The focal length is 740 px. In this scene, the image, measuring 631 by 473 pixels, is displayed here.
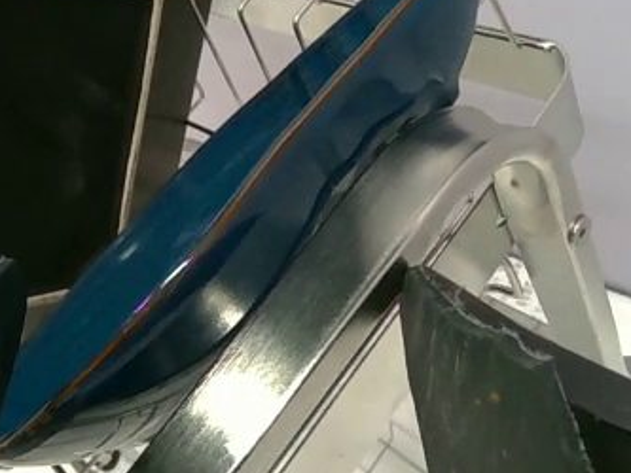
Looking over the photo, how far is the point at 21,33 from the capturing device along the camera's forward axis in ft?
0.735

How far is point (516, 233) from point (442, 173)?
0.063 meters

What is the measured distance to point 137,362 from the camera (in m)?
0.140

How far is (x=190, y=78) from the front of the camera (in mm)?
305

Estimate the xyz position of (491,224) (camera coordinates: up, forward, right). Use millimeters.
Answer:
(4, 204, 47)

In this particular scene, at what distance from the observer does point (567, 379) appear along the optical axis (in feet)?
0.306

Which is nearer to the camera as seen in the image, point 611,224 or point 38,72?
point 38,72

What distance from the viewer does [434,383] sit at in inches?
5.06

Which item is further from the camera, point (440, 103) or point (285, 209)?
point (440, 103)

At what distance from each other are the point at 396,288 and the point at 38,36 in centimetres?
15.0

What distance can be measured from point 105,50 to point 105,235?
73 millimetres

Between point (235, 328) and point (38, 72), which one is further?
point (38, 72)

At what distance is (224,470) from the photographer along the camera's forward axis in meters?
0.136

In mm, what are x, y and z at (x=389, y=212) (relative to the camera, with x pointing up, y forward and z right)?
(5, 154, 15)

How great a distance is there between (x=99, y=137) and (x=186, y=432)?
5.98 inches

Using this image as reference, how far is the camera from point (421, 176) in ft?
0.513

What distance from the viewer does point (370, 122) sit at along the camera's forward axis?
0.528ft

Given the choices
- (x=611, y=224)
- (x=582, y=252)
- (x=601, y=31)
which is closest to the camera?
(x=582, y=252)

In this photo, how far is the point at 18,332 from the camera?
0.468 ft

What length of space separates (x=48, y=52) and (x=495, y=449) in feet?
0.640

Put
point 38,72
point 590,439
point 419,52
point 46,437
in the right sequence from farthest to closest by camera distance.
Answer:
point 38,72 > point 419,52 > point 46,437 > point 590,439

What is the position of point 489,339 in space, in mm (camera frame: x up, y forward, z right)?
(-14, 106, 24)
